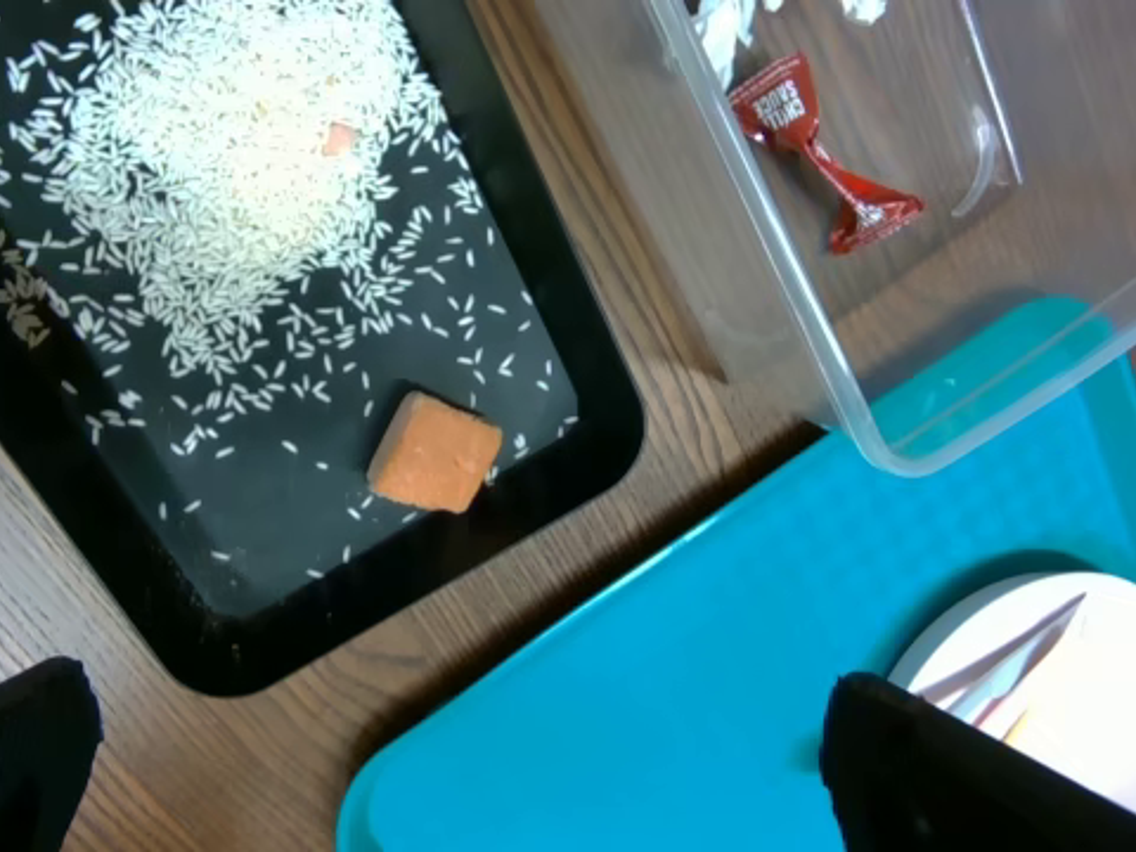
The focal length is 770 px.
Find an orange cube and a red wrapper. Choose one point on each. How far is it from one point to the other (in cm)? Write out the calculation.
Orange cube: pixel (441, 446), depth ≈ 27.4 cm
Red wrapper: pixel (777, 95), depth ≈ 27.8 cm
Offset in the image plane ≈ 17.6 cm
Depth offset = 27.8 − 27.4 = 0.4 cm
Total distance = √(offset in the image plane² + depth offset²) = √(17.6² + 0.4²) = 17.6 cm
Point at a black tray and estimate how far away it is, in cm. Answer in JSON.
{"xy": [256, 578], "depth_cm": 29.4}
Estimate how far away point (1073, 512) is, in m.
0.373
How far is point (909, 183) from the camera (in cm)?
32.0
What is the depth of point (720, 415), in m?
0.325
